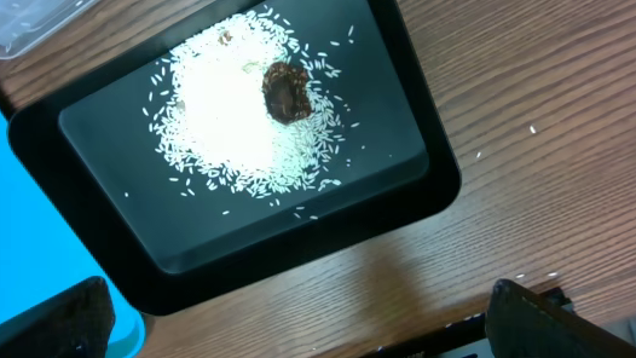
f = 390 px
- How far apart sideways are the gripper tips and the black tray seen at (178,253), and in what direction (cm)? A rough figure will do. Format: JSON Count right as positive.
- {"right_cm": -11}
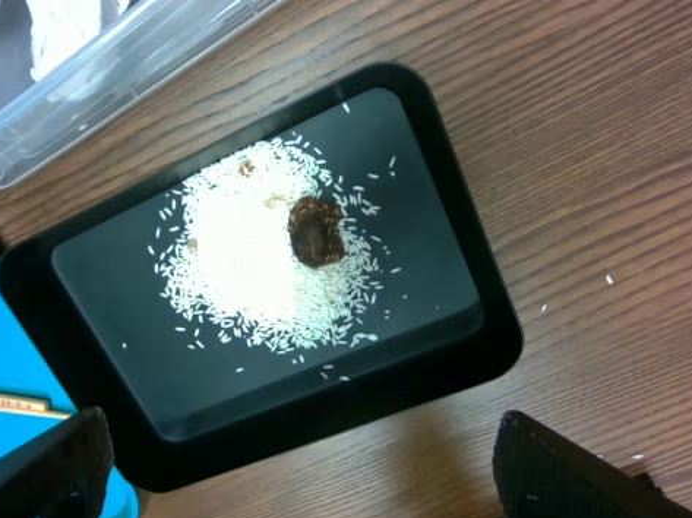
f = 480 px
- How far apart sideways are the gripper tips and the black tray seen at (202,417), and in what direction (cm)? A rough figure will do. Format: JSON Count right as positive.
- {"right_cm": -7}
